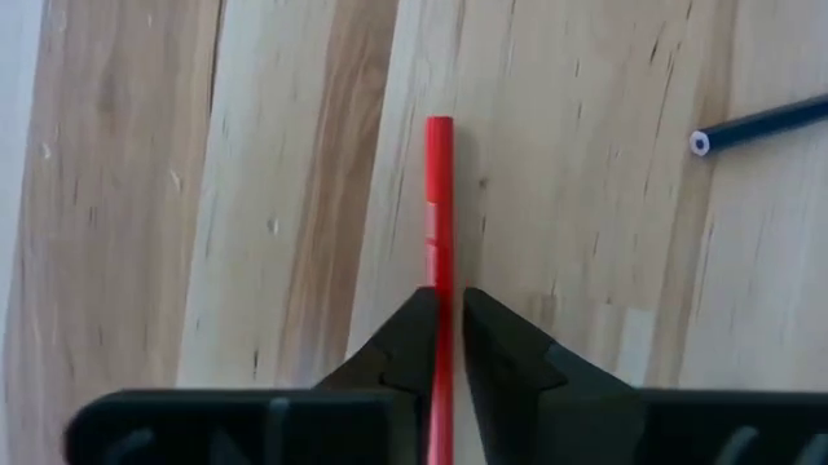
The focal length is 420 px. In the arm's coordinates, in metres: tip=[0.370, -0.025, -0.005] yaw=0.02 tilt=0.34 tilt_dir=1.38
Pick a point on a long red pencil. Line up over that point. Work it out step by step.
Long red pencil: pixel (441, 220)
Going straight down, the gripper lands at: (453, 306)
Gap right in the picture: about -0.004 m
Gap up in the picture: about 0.023 m
Picture right, in the arm's axes = (cos(yaw), sin(yaw)) = (cos(0.02), sin(0.02)) = (1.000, 0.020)
Picture up, in the arm's axes = (-sin(yaw), cos(yaw)) = (-0.020, 1.000)
Move = gap right * picture right + gap up * picture up = -0.004 * (1.000, 0.020) + 0.023 * (-0.020, 1.000) = (-0.004, 0.023) m
New position = tip + move = (0.370, -0.025) + (-0.004, 0.023) = (0.366, -0.002) m
Distance to move = sqrt((-0.004)^2 + 0.023^2) = 0.023 m
Already lined up (within 0.02 m)? 0.023 >= 0.02, so no
